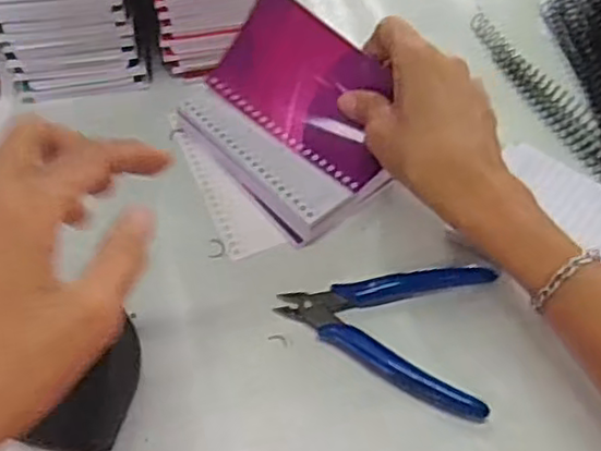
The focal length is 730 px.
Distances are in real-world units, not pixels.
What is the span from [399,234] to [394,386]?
0.099 meters

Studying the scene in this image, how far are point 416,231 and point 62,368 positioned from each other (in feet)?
0.864

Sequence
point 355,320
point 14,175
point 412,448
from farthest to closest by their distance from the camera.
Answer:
point 355,320 > point 412,448 > point 14,175

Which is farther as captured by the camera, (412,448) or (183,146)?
(183,146)

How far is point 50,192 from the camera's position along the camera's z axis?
0.830ft

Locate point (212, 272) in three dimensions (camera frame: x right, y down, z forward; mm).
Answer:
(-53, 29, 434)

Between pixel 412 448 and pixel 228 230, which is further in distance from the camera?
pixel 228 230

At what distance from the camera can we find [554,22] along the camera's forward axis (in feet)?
1.766

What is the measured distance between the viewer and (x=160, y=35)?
0.498 m

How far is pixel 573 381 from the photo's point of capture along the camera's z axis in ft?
1.279

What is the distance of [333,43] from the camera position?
17.43 inches

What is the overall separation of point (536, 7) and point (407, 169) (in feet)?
0.809

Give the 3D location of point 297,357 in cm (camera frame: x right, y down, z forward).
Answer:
(-0.2, 7.3, 40.1)

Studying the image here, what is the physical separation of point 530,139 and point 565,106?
0.124 ft

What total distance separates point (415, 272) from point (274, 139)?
0.121 m

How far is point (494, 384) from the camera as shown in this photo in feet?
1.292

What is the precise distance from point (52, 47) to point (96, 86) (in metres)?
0.041

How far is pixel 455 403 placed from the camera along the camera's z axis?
38.2cm

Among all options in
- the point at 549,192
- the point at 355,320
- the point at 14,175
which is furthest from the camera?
the point at 549,192

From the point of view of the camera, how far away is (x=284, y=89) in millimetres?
459

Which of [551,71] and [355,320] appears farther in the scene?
[551,71]

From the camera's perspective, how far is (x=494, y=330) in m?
0.413

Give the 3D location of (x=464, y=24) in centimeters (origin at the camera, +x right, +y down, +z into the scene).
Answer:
(12.0, -14.8, 54.5)
